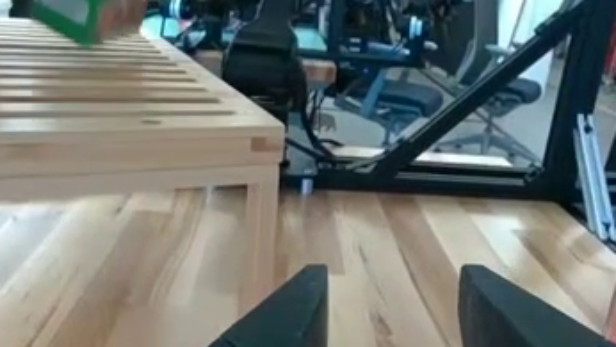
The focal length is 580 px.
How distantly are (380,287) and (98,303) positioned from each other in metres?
0.210

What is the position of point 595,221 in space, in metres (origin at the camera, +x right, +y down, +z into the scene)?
(0.310, 0.052, 0.597)

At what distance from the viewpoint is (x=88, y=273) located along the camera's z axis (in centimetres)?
44.9

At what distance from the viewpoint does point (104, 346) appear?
0.367m

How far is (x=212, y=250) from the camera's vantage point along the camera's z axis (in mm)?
502

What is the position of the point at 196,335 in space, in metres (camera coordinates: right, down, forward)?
(-0.073, 0.107, 0.383)

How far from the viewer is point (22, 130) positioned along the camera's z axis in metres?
0.220

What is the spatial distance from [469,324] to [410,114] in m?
3.029

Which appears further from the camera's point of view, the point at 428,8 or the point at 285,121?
the point at 428,8

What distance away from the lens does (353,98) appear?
2.987 metres

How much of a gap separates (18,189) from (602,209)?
1.864ft

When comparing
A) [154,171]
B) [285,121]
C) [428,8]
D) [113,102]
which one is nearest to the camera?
[154,171]

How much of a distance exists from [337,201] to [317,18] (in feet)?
5.255

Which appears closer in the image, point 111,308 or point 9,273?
point 111,308

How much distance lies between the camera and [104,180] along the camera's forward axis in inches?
9.32

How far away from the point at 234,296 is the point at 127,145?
0.732 ft

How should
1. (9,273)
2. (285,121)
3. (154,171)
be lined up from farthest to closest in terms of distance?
(285,121) > (9,273) > (154,171)

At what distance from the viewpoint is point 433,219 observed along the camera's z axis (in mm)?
600

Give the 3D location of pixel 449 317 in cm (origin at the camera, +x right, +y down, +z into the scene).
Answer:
(10.7, 10.8, 42.3)

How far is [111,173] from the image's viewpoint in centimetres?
23.6

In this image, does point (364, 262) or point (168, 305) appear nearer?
point (168, 305)

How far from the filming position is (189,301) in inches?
16.65

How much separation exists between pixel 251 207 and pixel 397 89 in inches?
113.34
